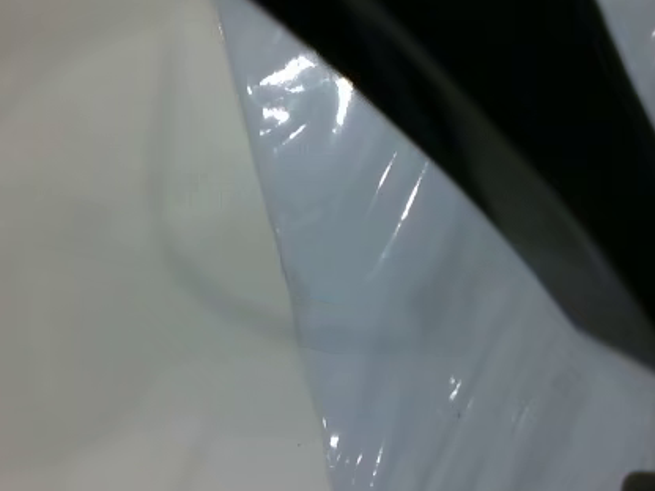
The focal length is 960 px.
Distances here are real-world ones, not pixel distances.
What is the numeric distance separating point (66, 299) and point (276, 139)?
3.93 inches

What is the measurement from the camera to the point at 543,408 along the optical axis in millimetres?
302

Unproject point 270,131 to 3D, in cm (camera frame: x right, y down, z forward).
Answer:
(-2.1, -4.2, 35.0)

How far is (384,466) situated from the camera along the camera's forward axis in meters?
0.308

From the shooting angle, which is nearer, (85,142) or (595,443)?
(595,443)

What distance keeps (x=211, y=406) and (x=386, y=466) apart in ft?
0.219

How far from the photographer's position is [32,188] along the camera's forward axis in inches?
14.88

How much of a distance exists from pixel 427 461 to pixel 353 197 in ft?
0.306

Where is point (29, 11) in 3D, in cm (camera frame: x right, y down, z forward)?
(-12.2, -9.5, 39.7)

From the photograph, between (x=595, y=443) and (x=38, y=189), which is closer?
(x=595, y=443)

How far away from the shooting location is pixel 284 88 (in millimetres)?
352

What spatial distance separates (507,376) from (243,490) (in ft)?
0.319

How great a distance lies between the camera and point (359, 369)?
318 millimetres

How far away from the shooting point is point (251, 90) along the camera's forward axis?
0.356 metres

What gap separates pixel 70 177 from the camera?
1.225ft

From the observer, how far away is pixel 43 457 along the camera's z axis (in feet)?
1.147

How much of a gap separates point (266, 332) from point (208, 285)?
0.029 meters

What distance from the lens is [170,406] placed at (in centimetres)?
33.9

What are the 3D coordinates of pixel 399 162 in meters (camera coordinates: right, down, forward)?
(0.024, -0.028, 0.328)

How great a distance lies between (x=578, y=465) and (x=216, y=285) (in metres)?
0.137
